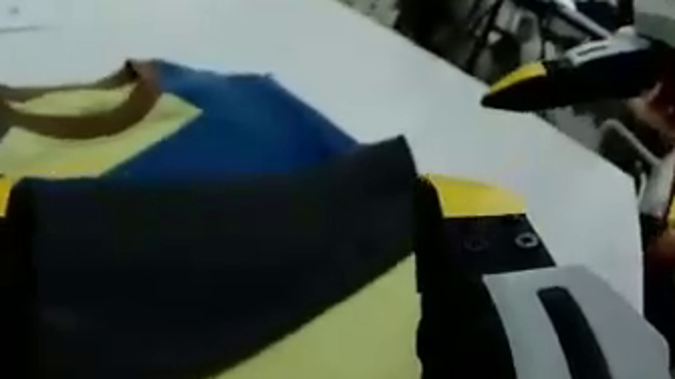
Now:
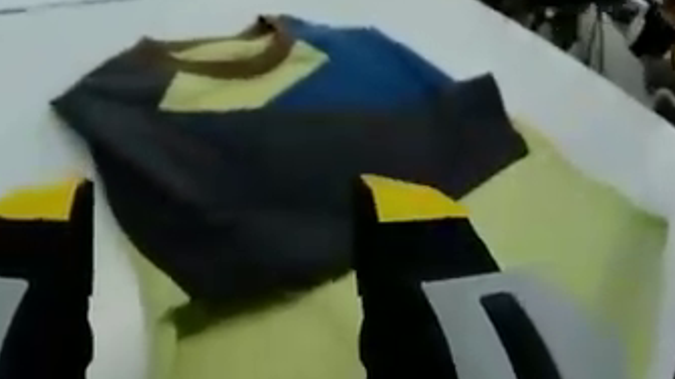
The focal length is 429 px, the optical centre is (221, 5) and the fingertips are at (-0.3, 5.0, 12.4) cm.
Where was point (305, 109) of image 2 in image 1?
[159, 179]
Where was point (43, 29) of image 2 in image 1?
out of view
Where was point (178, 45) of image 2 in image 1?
[24, 93]
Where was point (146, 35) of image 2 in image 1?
out of view
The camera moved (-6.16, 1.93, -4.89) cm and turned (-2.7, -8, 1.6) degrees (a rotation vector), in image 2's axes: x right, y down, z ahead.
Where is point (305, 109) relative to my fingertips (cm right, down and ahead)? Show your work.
In image 1: (159, 179)
Lens distortion: too large to triangulate
Depth by eye ≈ 29.2 cm
Right of the camera ≈ 5.9 cm
Down from the camera ≈ 7.4 cm
From the fingertips = (right, down, depth) - fingertips = (5.9, 7.4, 29.2) - (-0.3, 5.0, 12.4) = (6.2, 2.4, 16.8) cm
If I closed now, would that point be between the fingertips? no
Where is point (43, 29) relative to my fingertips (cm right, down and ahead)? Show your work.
In image 1: out of view, so can't triangulate
Depth by eye ≈ 33.2 cm
Right of the camera ≈ -14.7 cm
Down from the camera ≈ 2.0 cm
From the fingertips = (right, down, depth) - fingertips = (-14.7, 2.0, 33.2) - (-0.3, 5.0, 12.4) = (-14.4, -3.0, 20.8) cm
If I closed now, would that point be between the fingertips? no
